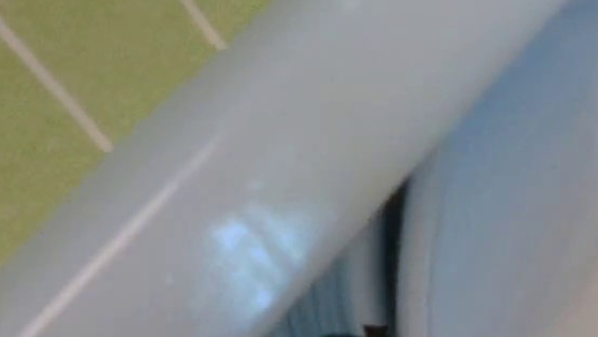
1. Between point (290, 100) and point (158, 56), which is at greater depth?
point (158, 56)
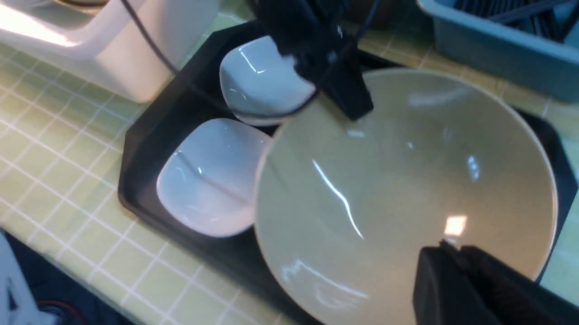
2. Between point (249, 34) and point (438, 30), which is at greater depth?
point (249, 34)
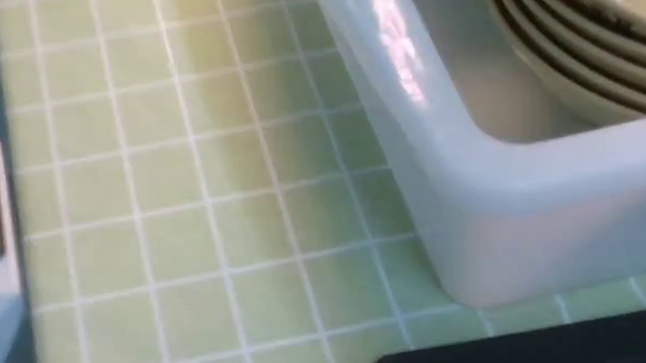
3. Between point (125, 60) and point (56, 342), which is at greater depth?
point (125, 60)
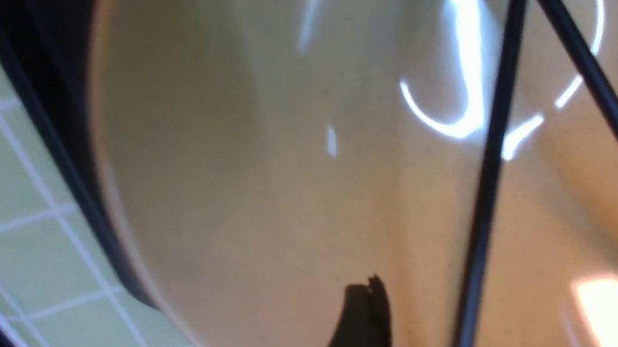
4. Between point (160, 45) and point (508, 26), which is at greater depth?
point (508, 26)
